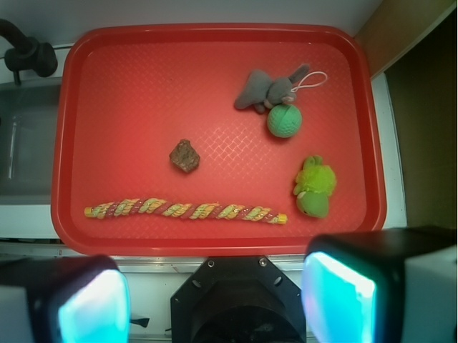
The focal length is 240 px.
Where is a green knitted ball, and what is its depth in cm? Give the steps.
Position in the image: (284, 120)
Edges: (267, 121), (301, 121)
Apparent size = 301 - 267 = 34 px
Actual size ≈ 4.1 cm
Depth = focal length × actual size / apparent size = 240 × 4.1 / 34 = 28.9 cm
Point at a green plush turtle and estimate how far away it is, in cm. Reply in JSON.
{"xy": [315, 187], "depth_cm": 27.1}
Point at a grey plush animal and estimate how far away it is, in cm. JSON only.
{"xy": [268, 88], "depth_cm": 29.0}
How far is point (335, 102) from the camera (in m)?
0.310
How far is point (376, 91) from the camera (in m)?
0.316
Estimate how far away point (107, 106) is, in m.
0.308
